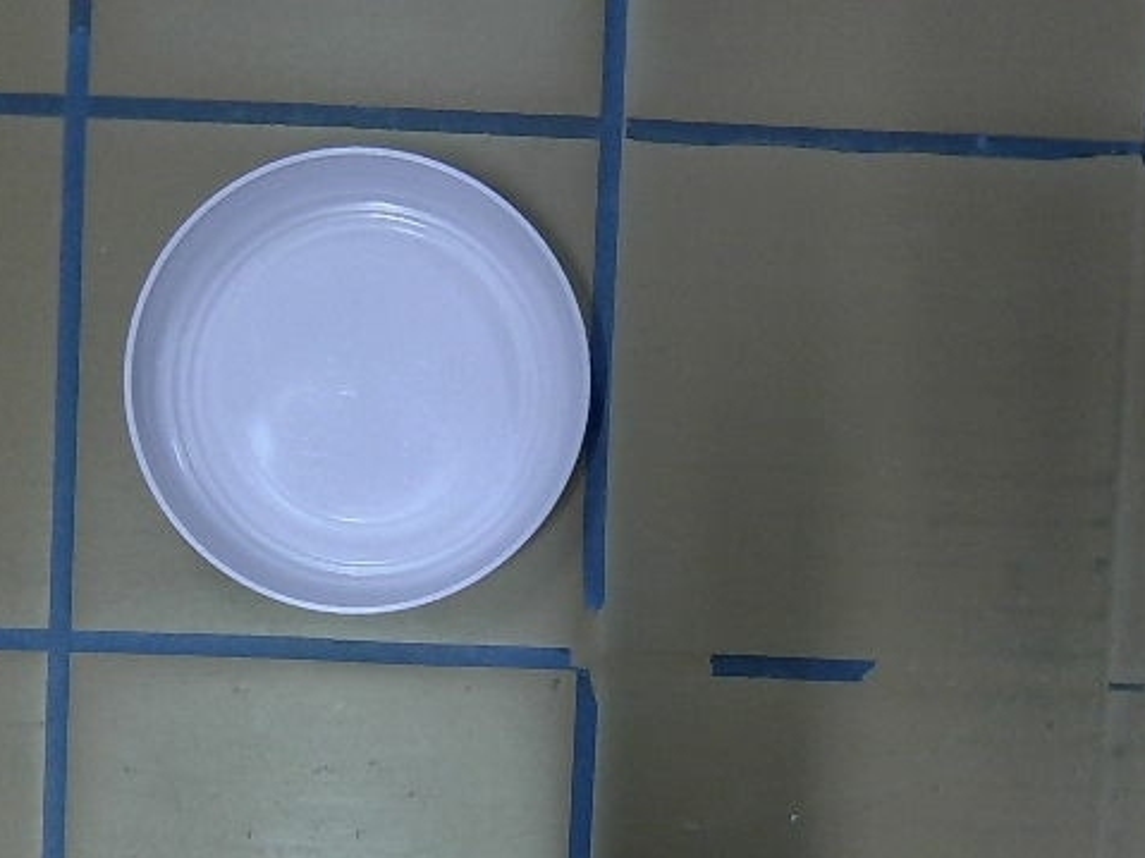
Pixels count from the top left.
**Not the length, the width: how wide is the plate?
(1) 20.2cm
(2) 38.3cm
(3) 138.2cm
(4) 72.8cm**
(1)

